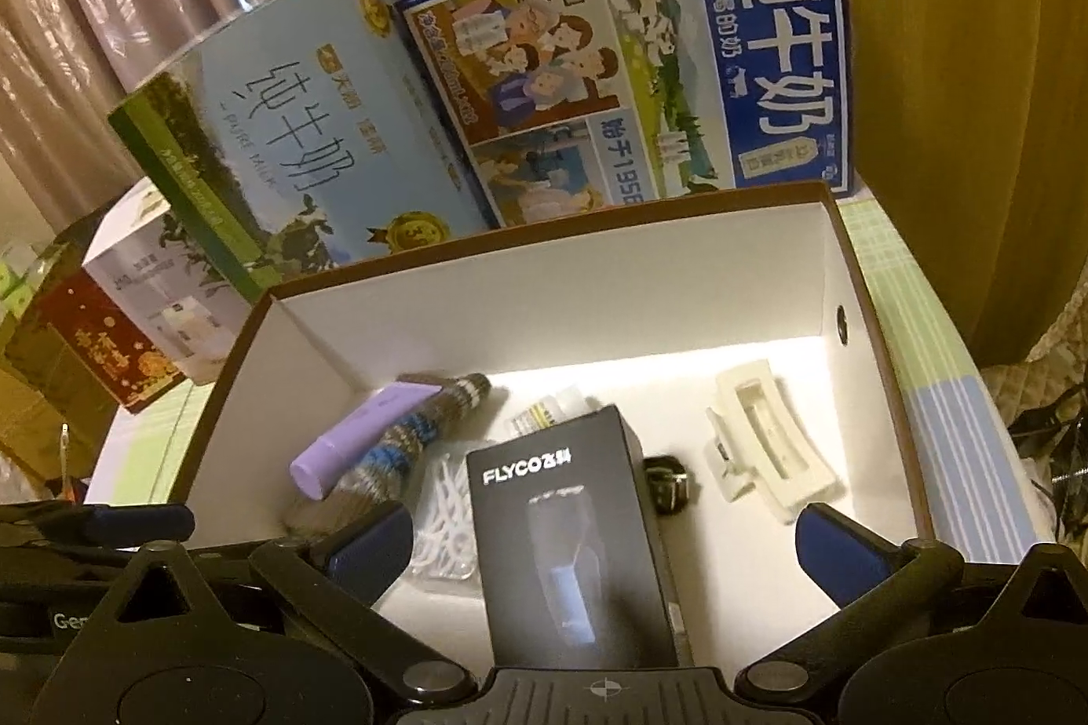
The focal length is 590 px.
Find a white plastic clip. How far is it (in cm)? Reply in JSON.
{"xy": [761, 448], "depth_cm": 28.5}
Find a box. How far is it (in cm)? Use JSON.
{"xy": [651, 55], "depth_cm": 33.7}
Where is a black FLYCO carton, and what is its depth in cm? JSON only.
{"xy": [573, 562], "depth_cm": 23.8}
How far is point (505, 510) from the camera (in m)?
0.257
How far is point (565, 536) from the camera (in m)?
0.244
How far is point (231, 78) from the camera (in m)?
0.272
